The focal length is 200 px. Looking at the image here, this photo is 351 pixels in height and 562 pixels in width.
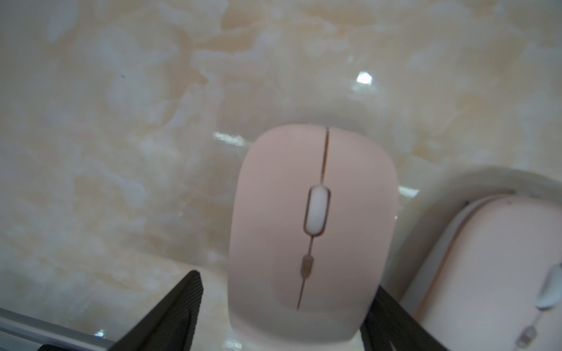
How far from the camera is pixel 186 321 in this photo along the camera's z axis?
8.2cm

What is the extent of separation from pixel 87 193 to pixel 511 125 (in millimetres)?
179

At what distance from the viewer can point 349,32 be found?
0.064 m

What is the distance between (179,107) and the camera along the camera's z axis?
78mm

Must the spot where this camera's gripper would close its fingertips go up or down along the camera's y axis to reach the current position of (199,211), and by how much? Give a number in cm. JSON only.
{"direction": "up", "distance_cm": 3.3}

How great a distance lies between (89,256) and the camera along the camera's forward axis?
0.111 m

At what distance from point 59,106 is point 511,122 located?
17.4 centimetres

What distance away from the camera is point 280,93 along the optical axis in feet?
0.238

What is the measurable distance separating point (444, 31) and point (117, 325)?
0.723 ft

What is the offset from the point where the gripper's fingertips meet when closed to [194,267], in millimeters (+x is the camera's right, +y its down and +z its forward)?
(-46, -2, 11)

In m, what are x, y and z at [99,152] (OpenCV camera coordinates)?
(-0.080, -0.008, 0.088)

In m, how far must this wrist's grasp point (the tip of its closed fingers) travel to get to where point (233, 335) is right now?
0.059

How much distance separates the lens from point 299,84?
7.1 centimetres

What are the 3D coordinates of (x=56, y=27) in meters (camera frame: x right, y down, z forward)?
(-0.082, -0.050, 0.072)

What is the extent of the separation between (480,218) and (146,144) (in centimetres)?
13.0

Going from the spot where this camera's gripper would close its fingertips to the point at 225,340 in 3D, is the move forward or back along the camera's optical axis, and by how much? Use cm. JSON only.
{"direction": "forward", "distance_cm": 2.9}

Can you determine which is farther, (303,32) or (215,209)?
(215,209)

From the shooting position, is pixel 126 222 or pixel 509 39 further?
pixel 126 222

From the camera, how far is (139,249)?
10.5cm

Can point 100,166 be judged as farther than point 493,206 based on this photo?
Yes

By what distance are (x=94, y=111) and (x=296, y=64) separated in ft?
0.277

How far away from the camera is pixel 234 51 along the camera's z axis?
0.069m

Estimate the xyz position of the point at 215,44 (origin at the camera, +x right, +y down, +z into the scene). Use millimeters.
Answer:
(-22, -42, 69)

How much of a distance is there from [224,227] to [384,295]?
0.073 metres

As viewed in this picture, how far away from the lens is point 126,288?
117 mm
